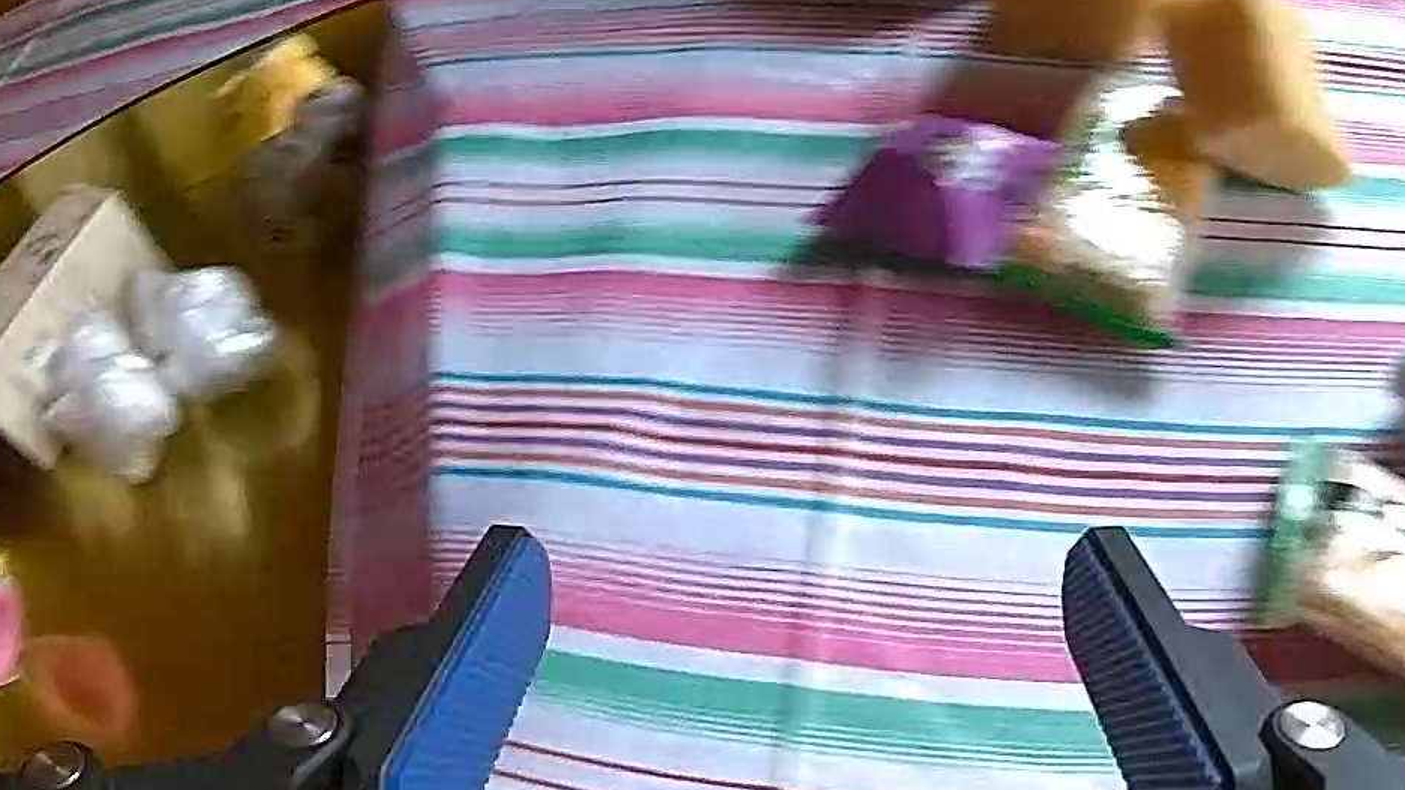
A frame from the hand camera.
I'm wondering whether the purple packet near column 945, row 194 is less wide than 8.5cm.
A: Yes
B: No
A: Yes
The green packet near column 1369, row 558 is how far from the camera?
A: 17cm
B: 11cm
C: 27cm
A: 17cm
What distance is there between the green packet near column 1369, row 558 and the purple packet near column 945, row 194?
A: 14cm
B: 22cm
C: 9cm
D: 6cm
A: 14cm
